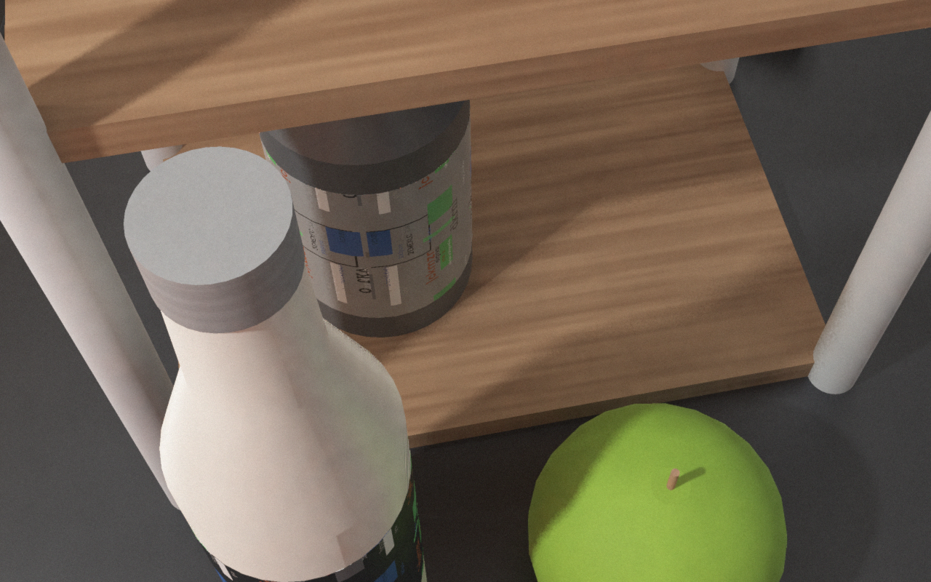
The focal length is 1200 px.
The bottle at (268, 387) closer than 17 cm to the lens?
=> No
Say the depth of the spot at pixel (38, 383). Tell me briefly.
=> Close to 45.7 cm.
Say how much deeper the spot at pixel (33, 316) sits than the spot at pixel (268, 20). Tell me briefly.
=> 19.2 cm farther.
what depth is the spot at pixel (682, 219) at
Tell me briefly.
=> 47.9 cm from the camera.
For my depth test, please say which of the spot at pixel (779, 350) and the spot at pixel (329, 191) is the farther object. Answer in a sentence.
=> That's the spot at pixel (779, 350).
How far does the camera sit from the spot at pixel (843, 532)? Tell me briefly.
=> 42.2 cm or so.
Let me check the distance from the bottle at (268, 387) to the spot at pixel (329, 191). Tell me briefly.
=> About 14.3 cm apart.
